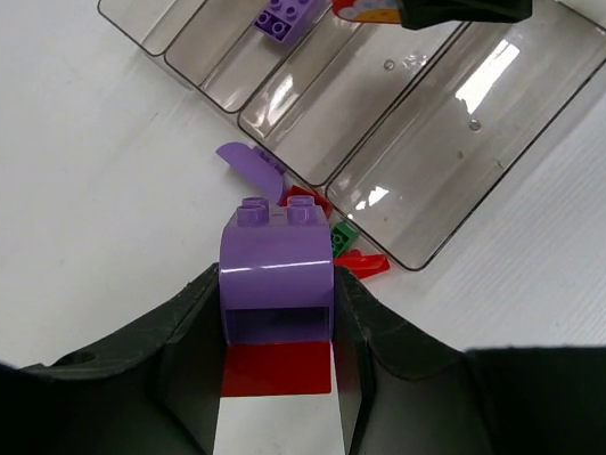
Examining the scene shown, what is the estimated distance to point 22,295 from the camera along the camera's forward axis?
387 mm

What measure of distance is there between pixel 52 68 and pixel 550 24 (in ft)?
1.399

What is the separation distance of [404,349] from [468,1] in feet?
0.551

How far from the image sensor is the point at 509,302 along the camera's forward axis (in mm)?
304

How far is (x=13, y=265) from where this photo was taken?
0.394m

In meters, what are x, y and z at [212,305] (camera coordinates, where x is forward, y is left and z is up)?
(0.115, 0.023, -0.020)

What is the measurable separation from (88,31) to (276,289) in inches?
15.72

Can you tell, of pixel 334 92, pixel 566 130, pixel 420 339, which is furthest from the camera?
pixel 334 92

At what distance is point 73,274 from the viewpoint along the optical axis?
0.379 m

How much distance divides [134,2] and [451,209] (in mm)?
335

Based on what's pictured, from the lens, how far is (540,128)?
0.316m

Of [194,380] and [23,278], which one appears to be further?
[23,278]

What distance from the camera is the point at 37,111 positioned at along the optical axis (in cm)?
41.1

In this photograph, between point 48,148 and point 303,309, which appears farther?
point 48,148

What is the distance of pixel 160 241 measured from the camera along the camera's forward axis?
36.6 centimetres

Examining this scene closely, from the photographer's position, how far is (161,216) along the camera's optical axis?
36.9 cm

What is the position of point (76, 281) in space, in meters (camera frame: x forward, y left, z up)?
(0.378, 0.194, -0.046)

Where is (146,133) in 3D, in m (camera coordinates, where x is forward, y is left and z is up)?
(0.383, 0.136, 0.081)

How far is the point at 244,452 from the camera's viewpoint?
328mm

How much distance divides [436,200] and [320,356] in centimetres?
21.4

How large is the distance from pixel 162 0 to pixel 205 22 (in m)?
0.051

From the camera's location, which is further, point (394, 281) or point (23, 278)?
point (23, 278)

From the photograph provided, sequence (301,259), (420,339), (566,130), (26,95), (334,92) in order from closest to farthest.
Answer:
(420,339), (301,259), (566,130), (334,92), (26,95)
